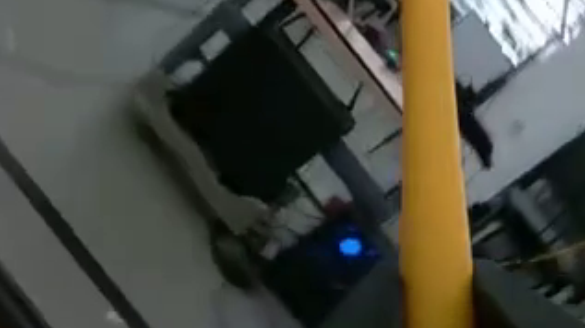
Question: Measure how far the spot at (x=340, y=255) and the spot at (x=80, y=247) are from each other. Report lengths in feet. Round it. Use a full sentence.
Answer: distance from the spot at (x=340, y=255) to the spot at (x=80, y=247) is roughly 3 ft

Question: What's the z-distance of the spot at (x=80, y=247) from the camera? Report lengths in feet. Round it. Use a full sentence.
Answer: The spot at (x=80, y=247) has a depth from the camera of 6 ft.

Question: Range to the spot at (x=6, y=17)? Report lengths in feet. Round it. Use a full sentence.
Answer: The range from the camera to the spot at (x=6, y=17) is 8 ft.

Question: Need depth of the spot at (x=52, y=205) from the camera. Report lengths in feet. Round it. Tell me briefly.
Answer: The spot at (x=52, y=205) sits 6 ft from the camera.

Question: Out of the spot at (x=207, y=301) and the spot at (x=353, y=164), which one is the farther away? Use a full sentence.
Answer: As for the spot at (x=207, y=301) and the spot at (x=353, y=164), the farther away is the spot at (x=353, y=164).

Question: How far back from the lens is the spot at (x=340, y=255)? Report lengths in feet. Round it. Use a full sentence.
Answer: The photo places the spot at (x=340, y=255) at a depth of 8 ft.

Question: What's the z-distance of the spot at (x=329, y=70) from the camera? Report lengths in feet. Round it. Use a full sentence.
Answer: The range from the camera to the spot at (x=329, y=70) is 9 ft.

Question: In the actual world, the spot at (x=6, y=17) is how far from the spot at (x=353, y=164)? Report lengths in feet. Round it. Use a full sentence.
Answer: The distance separating the spot at (x=6, y=17) and the spot at (x=353, y=164) is roughly 5 ft.

